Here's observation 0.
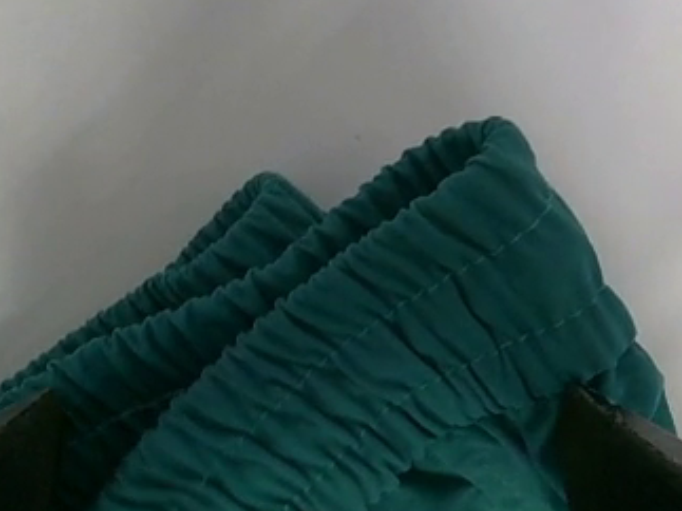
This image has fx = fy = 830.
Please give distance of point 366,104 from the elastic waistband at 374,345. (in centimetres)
6.1 cm
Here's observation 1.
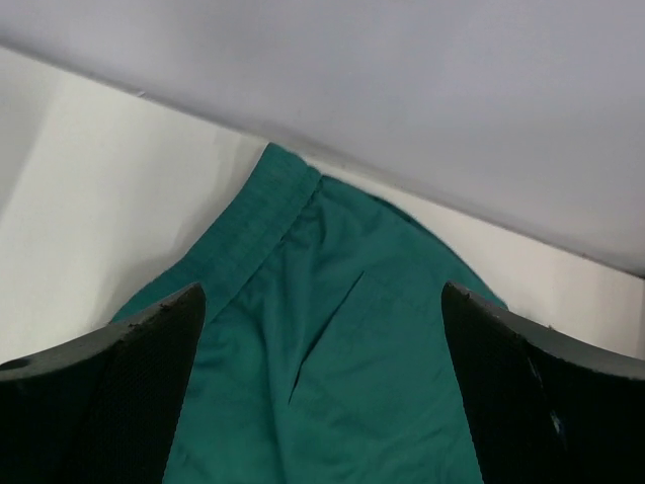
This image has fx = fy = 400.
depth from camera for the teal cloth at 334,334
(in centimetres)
30.5 cm
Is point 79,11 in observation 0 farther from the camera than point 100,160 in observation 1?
No
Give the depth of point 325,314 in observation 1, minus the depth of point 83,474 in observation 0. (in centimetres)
16.0 cm
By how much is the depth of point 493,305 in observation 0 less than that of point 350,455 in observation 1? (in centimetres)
14.0 cm
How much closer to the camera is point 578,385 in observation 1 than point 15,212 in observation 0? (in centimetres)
10.9 cm
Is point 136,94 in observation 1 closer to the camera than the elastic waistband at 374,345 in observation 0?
No
